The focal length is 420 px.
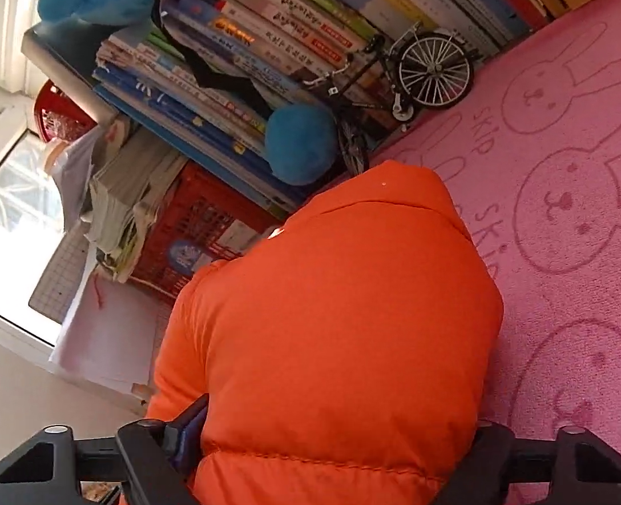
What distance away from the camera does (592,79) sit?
192mm

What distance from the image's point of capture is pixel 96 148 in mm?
450

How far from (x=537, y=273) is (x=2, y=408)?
0.744 meters

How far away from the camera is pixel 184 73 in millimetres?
388

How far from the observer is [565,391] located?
0.419 ft

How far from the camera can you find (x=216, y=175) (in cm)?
45.8

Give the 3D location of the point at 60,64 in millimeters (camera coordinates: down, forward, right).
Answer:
(-212, 375, -268)

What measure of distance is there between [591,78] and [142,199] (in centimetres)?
40.3

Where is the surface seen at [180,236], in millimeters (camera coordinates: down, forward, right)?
(-25, 567, -178)

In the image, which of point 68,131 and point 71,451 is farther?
point 68,131

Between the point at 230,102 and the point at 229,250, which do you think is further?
the point at 229,250

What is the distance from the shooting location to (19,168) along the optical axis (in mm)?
712

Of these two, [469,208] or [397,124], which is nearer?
[469,208]

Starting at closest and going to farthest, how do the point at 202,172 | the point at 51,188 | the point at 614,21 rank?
the point at 614,21 < the point at 202,172 < the point at 51,188

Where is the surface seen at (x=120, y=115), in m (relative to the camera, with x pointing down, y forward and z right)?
(-0.159, 0.433, -0.212)

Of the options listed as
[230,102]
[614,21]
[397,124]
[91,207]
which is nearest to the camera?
[614,21]

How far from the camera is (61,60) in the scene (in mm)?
374

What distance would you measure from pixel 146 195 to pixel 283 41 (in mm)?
206

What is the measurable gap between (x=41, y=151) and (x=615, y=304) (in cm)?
94.7

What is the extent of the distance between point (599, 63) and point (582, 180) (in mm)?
92

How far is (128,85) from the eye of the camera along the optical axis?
1.299 feet

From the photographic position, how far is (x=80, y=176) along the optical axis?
46.7 centimetres

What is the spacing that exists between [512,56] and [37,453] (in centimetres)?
35.0
